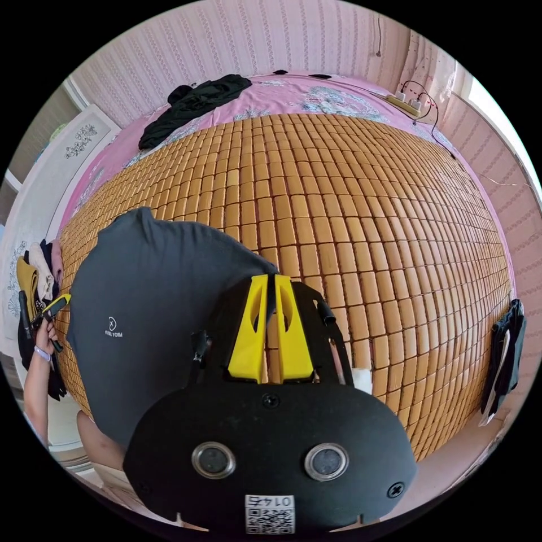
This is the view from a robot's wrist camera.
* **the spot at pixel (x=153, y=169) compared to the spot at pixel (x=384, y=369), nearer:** the spot at pixel (x=384, y=369)
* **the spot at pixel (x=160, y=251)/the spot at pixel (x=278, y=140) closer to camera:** the spot at pixel (x=160, y=251)
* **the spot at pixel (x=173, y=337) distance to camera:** 6 inches
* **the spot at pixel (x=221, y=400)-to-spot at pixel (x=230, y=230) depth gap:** 5 inches
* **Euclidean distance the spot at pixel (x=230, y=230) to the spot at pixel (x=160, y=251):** 4 inches
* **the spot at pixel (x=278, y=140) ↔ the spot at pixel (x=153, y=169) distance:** 11 inches
